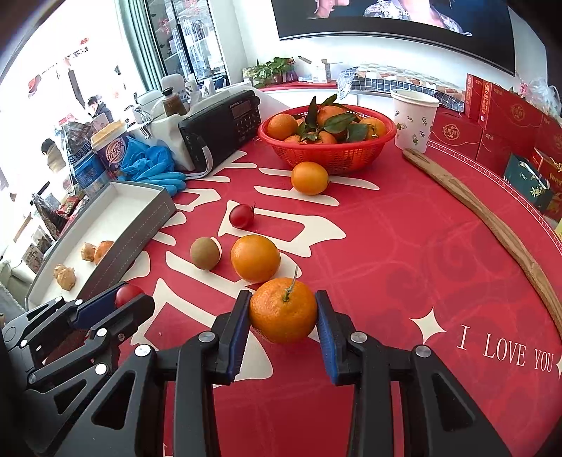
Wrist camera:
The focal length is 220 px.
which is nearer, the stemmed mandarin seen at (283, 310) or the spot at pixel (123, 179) The stemmed mandarin seen at (283, 310).
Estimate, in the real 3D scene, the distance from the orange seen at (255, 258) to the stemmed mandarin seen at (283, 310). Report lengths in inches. 2.1 in.
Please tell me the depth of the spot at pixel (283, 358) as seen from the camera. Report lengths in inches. 4.7 in.
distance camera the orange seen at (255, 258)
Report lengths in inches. 5.5 in.
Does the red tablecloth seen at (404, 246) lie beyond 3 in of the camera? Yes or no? Yes.
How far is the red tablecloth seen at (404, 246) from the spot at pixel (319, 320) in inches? 4.2 in.
